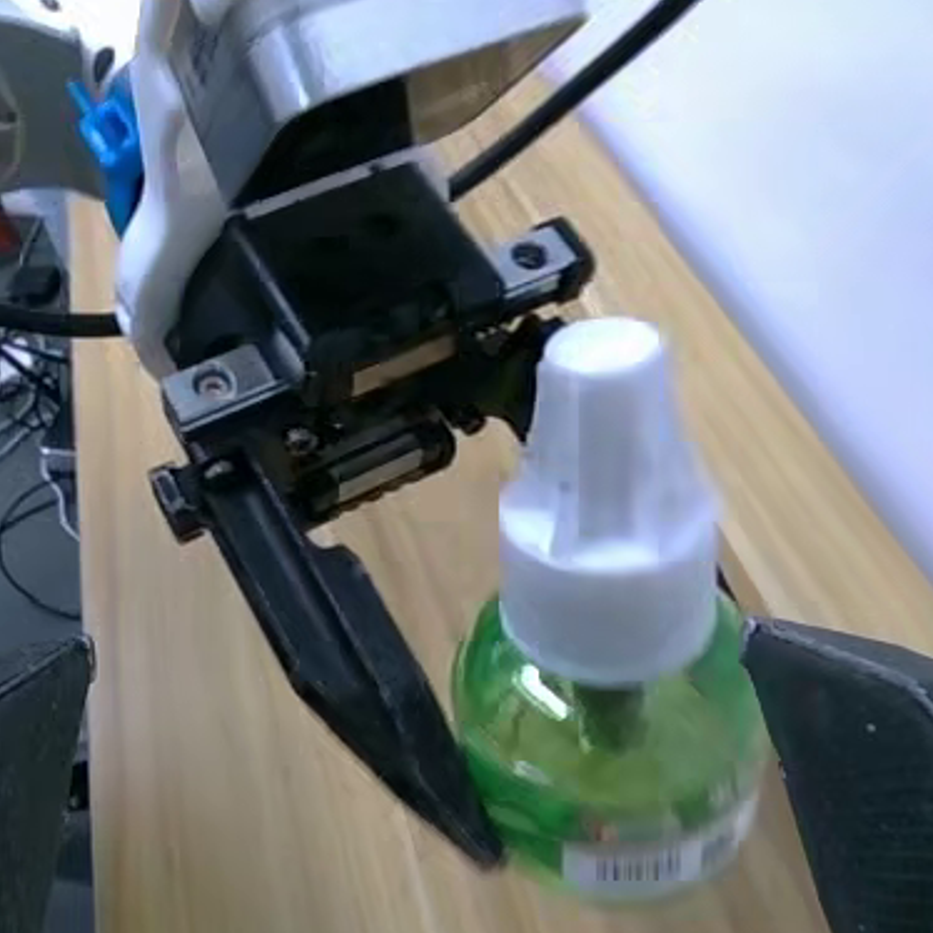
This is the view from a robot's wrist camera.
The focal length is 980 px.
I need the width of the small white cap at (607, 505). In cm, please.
2.7

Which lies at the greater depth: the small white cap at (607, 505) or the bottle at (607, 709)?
bottle

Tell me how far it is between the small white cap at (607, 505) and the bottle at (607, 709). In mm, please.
34

